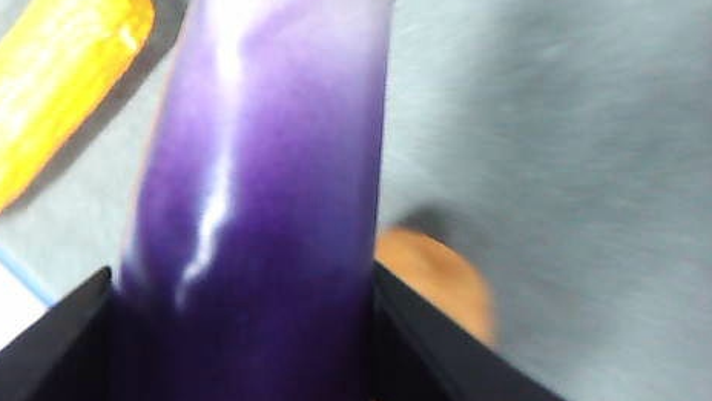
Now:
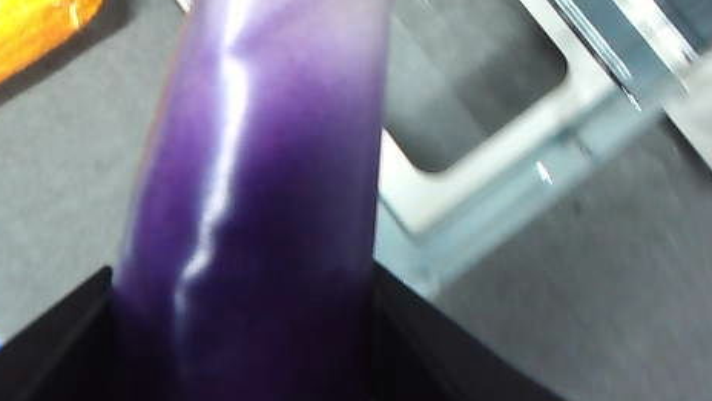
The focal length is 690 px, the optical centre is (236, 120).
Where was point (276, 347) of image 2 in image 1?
moved
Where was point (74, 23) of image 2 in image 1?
[131, 47]
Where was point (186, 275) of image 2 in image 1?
moved
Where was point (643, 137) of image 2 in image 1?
out of view
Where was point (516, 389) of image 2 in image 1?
on the gripper
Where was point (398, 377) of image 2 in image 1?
on the gripper
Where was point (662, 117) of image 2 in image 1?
out of view
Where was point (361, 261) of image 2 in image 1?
on the gripper
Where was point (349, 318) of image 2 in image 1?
on the gripper
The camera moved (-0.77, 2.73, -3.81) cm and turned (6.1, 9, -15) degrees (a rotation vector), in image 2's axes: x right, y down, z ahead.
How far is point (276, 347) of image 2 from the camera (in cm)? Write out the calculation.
Same point in image 1: it moved, so can't triangulate
Depth by eye: about 9.7 cm
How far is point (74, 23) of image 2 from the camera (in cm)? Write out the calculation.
Same point in image 1: (131, 47)
Lens distortion: small
Corrected for the turn = (131, 47) rotated by (-6.1, -9, 15) degrees = (33, 79)
Shift in y = 79 - 23 = 56 px
Pixels from centre = 79 - 120 = -41 px
Depth = (focal length * move down - pixels from centre * move ahead) / shift = (690 * 2.73 - (-41) * (-3.81)) / 56 = (1883.7 - 156.21) / 56 = 1727.49 / 56 = 30.8 cm
